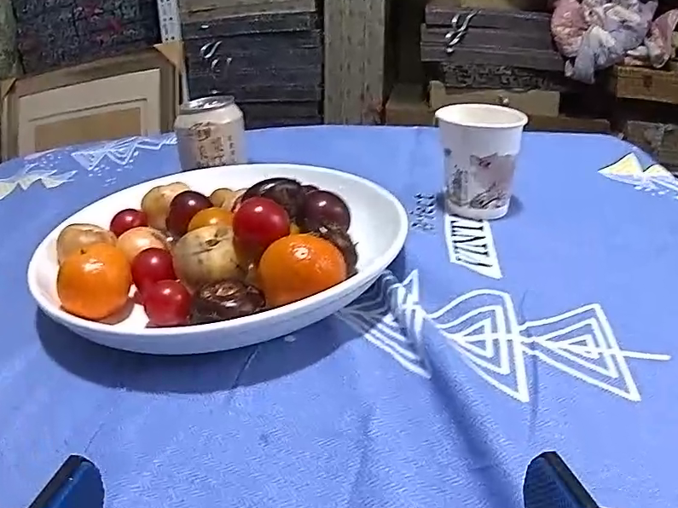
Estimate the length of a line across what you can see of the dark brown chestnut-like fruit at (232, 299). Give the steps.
Physical span ≈ 3.9 cm
Edge pixels: (191, 306), (263, 294)
Span in the image = sqrt((263 - 191)^2 + (306 - 294)^2) = 73 px
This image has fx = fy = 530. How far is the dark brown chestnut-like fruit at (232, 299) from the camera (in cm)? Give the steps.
Depth = focal length * physical span / span in the image = 530 * 3.9 / 73 = 28.3 cm
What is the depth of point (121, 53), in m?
1.406
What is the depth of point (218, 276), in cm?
29.8
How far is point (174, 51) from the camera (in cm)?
127.9
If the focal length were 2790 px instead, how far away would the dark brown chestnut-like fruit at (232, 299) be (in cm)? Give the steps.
Depth = focal length * physical span / span in the image = 2790 * 3.9 / 73 = 149.1 cm
